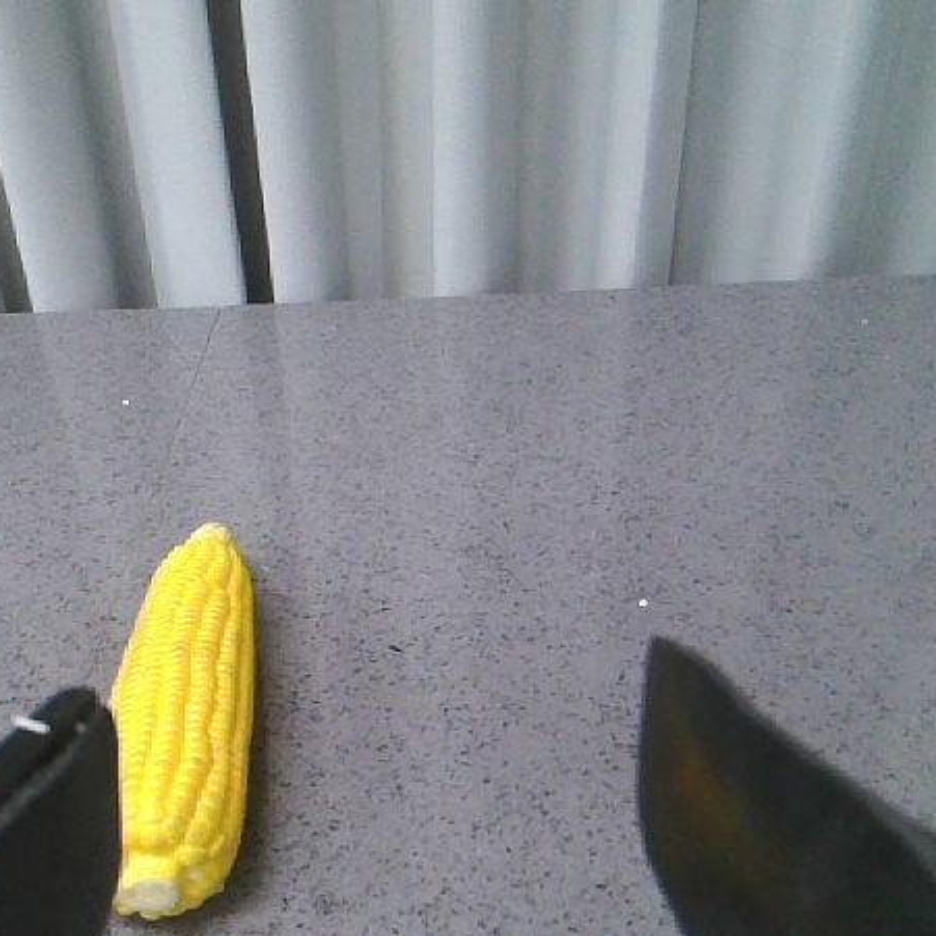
Would the corn appear on the left or right if this photo were shown unmirrored?
Answer: left
Were the corn moved across to the gripper's other side, would it appear right of the gripper in the image?
Answer: yes
